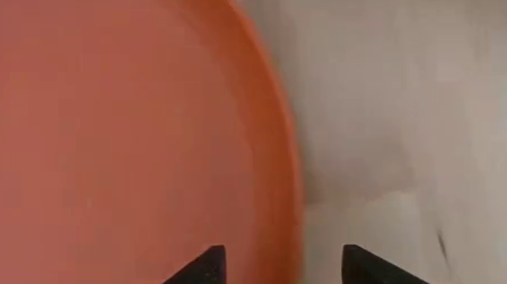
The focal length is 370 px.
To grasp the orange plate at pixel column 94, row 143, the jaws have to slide left.
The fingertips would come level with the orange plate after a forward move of 3.8 cm.
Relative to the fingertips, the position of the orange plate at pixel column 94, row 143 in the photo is higher.
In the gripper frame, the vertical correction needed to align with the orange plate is 2.6 cm up.
